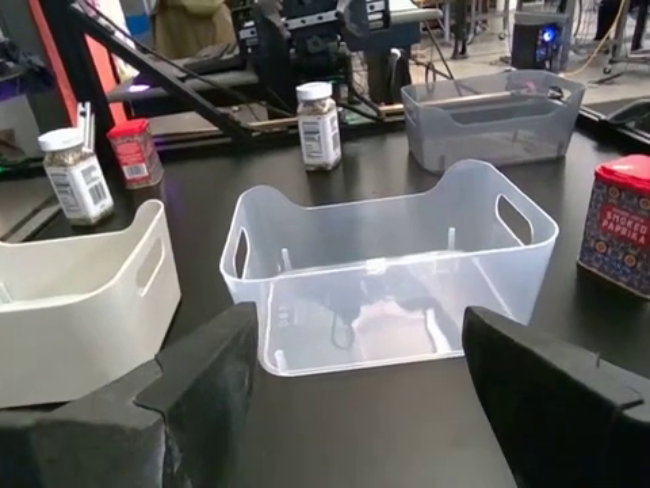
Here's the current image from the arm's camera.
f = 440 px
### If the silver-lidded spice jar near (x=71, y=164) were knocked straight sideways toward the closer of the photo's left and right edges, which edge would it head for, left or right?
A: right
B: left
B: left

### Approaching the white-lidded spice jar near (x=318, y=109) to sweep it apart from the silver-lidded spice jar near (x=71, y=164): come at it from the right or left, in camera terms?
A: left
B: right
A: left

